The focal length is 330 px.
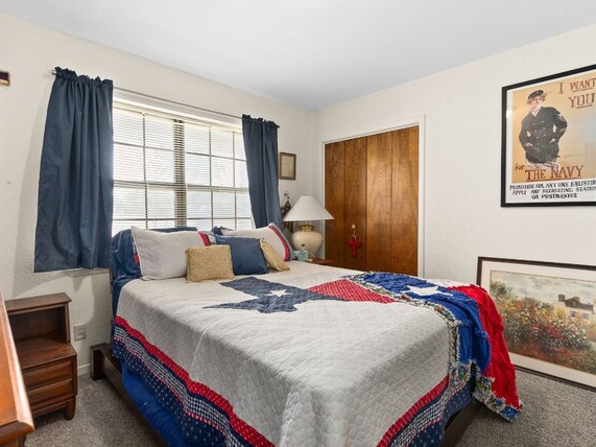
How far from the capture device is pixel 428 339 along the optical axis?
4.53 feet

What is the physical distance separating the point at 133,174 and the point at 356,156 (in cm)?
234

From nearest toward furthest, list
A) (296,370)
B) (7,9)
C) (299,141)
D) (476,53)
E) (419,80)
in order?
1. (296,370)
2. (7,9)
3. (476,53)
4. (419,80)
5. (299,141)

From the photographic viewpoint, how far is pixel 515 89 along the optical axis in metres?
2.65

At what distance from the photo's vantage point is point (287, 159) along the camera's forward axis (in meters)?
4.03

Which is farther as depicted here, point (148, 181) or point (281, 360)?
point (148, 181)

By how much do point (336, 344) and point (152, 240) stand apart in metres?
1.78

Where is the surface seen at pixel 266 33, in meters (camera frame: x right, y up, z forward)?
(-0.23, 1.41, 2.47)

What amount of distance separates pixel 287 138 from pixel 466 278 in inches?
98.2

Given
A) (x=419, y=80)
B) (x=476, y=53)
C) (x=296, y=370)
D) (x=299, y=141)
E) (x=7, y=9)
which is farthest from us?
(x=299, y=141)

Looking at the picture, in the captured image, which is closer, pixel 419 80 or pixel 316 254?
pixel 419 80

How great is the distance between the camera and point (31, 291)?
2382 mm

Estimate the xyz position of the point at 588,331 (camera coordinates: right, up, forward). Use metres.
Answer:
(2.08, -0.77, 2.33)

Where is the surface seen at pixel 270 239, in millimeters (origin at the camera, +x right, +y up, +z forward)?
(-250, -150, 3084)

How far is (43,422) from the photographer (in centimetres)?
195

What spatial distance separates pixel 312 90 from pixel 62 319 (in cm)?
301

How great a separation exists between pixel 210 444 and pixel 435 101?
3.20 m

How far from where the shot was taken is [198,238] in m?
2.67

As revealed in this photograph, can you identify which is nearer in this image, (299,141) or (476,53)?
(476,53)

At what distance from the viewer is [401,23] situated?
2.32 metres

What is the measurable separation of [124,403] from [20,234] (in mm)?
1364

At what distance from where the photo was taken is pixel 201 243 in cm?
265

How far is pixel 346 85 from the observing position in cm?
343
